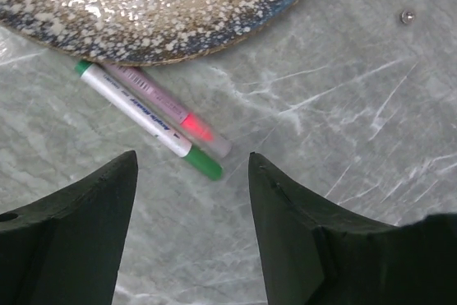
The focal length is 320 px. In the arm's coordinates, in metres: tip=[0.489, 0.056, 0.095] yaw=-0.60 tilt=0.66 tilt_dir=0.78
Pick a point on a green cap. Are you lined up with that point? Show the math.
Green cap: pixel (195, 158)
Going straight down, the gripper lands at: (180, 122)
Offset right in the picture ≈ 0.010 m
Offset up in the picture ≈ -0.027 m
Picture right, in the arm's axes = (cos(yaw), sin(yaw)) = (cos(-0.60), sin(-0.60)) = (0.825, -0.565)
Picture up, in the arm's axes = (-sin(yaw), cos(yaw)) = (0.565, 0.825)
Move = offset right × picture right + offset up × picture up = 0.010 × (0.825, -0.565) + (-0.027) × (0.565, 0.825) = (-0.007, -0.028) m
Target = tip + move = (0.489, 0.056) + (-0.007, -0.028) = (0.482, 0.028) m
Length of the move = √((-0.007)² + (-0.028)²) = 0.029 m
Lined up (within 0.02 m)? 0.029 ≥ 0.02, so no
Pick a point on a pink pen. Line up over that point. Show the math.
Pink pen: pixel (133, 78)
Going straight down, the gripper lands at: (180, 122)
Offset right in the picture ≈ -0.030 m
Offset up in the picture ≈ 0.030 m
Picture right, in the arm's axes = (cos(yaw), sin(yaw)) = (cos(-0.60), sin(-0.60)) = (0.825, -0.565)
Picture up, in the arm's axes = (-sin(yaw), cos(yaw)) = (0.565, 0.825)
Move = offset right × picture right + offset up × picture up = -0.030 × (0.825, -0.565) + 0.030 × (0.565, 0.825) = (-0.008, 0.042) m
Target = tip + move = (0.489, 0.056) + (-0.008, 0.042) = (0.481, 0.098) m
Length of the move = √((-0.008)² + 0.042²) = 0.043 m
Lined up already (within 0.02 m)? 0.043 ≥ 0.02, so no
